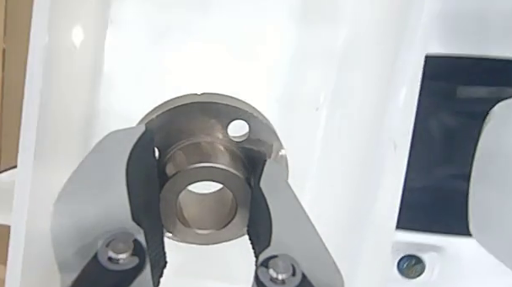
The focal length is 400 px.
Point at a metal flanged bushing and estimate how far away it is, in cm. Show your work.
Pixel: (210, 140)
Endpoints: (204, 95), (233, 239)
Apparent size = √((233 - 204)² + (239 - 95)²) = 147 px
Actual size ≈ 4.8 cm
Depth = focal length · actual size / apparent size = 400 · 4.8 / 147 = 13.1 cm
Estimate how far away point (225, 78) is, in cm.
30.0
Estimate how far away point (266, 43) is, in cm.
29.5
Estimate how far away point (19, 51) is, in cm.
25.0
